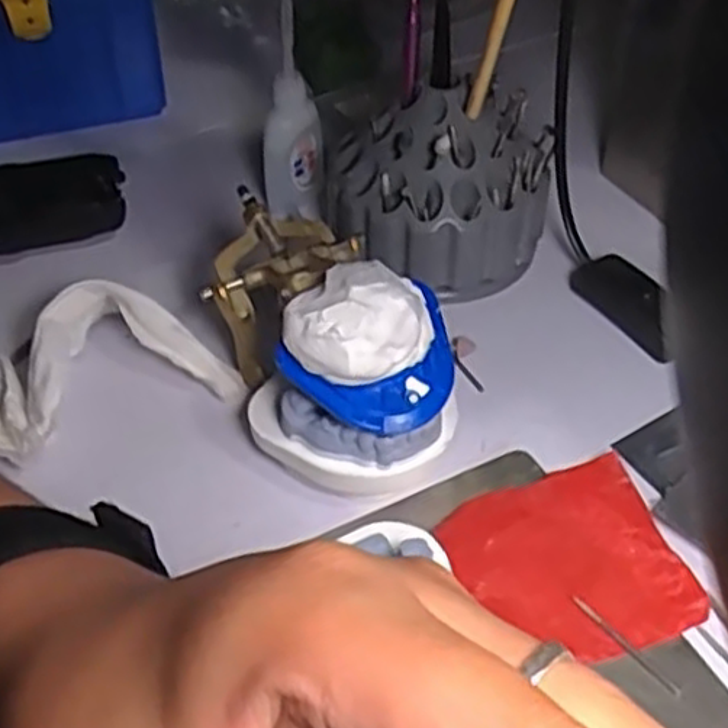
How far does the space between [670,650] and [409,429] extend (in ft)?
0.37

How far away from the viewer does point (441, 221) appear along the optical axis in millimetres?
520

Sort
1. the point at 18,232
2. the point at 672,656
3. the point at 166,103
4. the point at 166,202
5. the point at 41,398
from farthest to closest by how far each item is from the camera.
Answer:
the point at 166,103 → the point at 166,202 → the point at 18,232 → the point at 41,398 → the point at 672,656

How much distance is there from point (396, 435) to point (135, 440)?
5.20 inches

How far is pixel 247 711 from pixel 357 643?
0.066ft

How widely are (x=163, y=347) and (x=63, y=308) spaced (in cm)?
4.3

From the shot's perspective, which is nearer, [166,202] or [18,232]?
[18,232]

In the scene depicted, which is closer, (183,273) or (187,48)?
(183,273)

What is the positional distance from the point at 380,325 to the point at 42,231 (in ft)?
0.74

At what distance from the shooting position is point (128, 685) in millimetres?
155

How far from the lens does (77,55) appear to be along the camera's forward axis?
50.6 cm

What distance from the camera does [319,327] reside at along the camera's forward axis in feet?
1.01

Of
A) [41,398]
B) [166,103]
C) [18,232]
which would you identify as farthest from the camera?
[166,103]

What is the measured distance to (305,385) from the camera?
0.32m

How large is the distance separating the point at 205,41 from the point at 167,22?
4.5 centimetres

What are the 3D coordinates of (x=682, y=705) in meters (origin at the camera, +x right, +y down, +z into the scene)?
(0.101, 0.108, 0.294)

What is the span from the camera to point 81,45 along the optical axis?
50.2 centimetres

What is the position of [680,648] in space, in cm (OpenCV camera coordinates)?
(10.6, 9.5, 31.0)

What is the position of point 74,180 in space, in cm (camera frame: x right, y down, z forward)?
(-14.4, -9.1, 45.1)

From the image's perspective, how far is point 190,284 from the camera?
444 mm

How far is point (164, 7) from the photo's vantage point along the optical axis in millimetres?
669

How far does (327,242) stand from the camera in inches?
14.86

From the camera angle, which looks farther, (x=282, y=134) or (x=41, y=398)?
(x=282, y=134)
